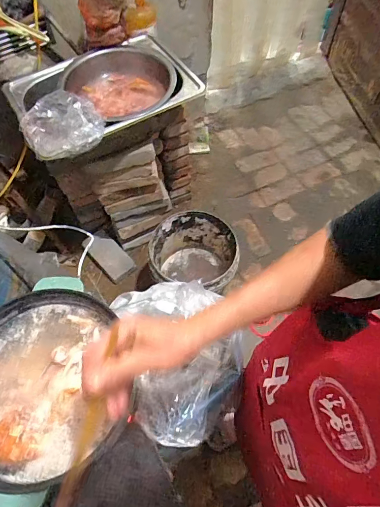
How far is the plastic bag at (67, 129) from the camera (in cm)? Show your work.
Edges: (29, 148), (93, 105)
Actual span ≈ 21.6 cm
Span in the image = sqrt((93 - 29)^2 + (148 - 105)^2) = 77 px
Focal length ≈ 350 px
Distance = focal length * actual span / span in the image = 350 * 21.6 / 77 = 98.2 cm
